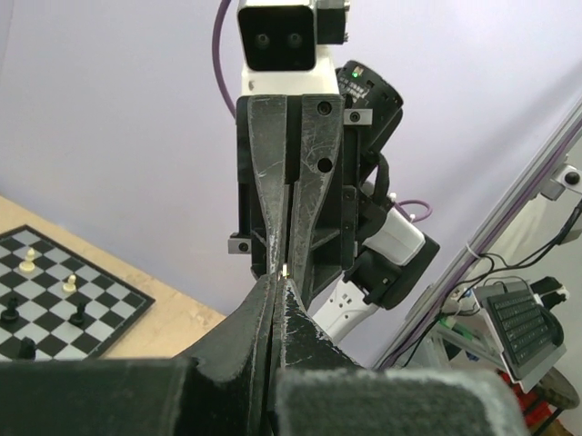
Q1. How far into the scene is the spot at pixel 577,355, counting from the camera?
A1. 251.3 cm

Q2. How far do you reckon the spot at pixel 203,266 is from the spot at pixel 262,165?
A2. 74.3 cm

Q3. Depth-wise, which is further back, the spot at pixel 23,312 or the spot at pixel 262,165?
A3. The spot at pixel 23,312

Q4. What depth does the camera see the spot at pixel 203,266 at?
A4. 90.8 cm

